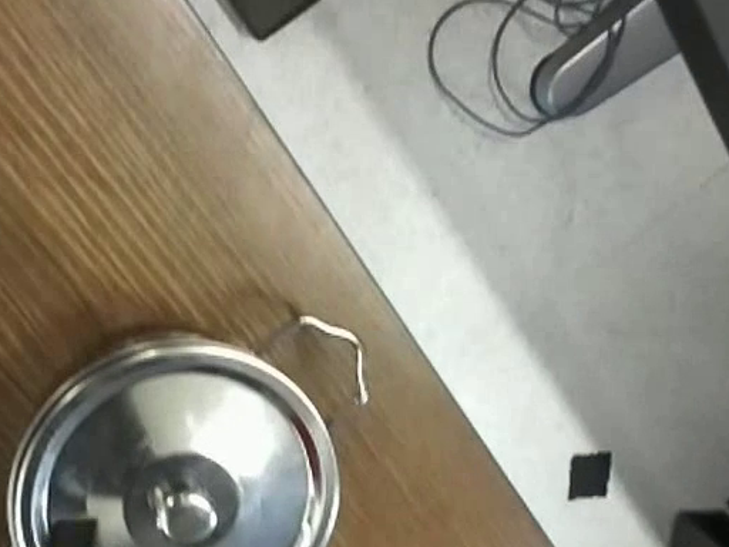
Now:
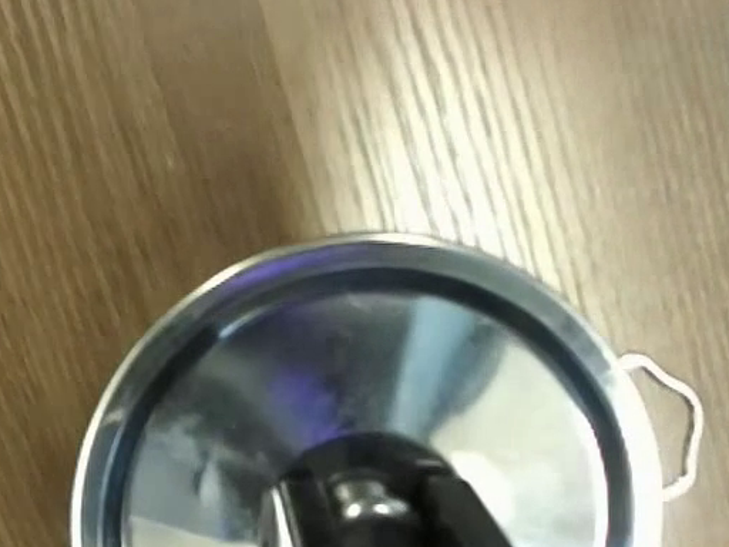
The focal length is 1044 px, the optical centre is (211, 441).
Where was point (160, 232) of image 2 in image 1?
out of view
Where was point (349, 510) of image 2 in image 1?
moved
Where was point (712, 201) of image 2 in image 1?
[257, 203]
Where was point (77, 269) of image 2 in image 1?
out of view
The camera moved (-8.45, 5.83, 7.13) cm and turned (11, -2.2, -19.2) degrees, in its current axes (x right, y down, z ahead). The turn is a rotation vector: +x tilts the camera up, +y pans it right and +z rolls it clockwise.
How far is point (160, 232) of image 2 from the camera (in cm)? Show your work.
In image 1: out of view, so can't triangulate
Depth by eye ≈ 25.0 cm
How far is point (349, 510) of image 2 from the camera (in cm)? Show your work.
In image 1: it moved, so can't triangulate
Depth by eye ≈ 16.2 cm
